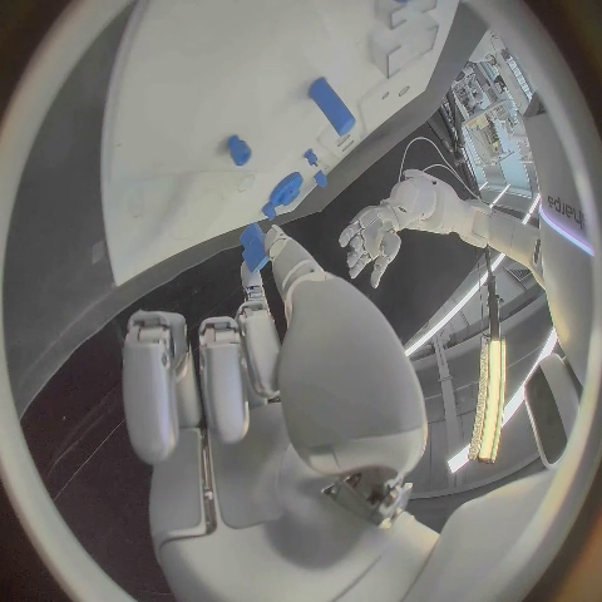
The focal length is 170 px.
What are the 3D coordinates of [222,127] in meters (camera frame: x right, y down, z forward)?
(-0.044, -0.085, 0.077)

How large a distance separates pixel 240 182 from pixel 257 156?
1.73 inches

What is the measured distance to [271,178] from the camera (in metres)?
0.206

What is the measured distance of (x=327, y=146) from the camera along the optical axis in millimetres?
206

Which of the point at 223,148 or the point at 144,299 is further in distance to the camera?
the point at 144,299

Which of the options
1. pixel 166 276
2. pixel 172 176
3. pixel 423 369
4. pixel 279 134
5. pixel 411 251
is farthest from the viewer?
pixel 423 369

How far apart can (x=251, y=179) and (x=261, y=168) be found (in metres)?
0.029

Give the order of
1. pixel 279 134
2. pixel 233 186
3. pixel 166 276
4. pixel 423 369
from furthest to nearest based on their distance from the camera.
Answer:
pixel 423 369 → pixel 166 276 → pixel 233 186 → pixel 279 134

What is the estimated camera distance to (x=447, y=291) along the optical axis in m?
1.060

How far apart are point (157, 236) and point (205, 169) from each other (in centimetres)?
7.4

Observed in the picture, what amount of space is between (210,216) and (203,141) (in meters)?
0.107

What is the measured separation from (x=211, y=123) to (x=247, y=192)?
0.424 ft

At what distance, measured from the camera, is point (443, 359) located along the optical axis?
2035 millimetres

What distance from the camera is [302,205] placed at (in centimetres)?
45.7

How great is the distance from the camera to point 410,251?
0.987 m

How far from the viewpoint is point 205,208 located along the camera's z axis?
0.508 feet

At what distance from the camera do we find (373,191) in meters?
0.691

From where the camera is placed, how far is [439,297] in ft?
3.520

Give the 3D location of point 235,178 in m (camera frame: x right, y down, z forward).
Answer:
(-0.062, -0.101, 0.151)

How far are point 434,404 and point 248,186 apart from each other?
127.64 inches

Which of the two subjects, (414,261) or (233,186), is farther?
(414,261)

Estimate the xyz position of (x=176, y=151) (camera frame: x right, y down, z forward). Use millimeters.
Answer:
(-67, -67, 67)
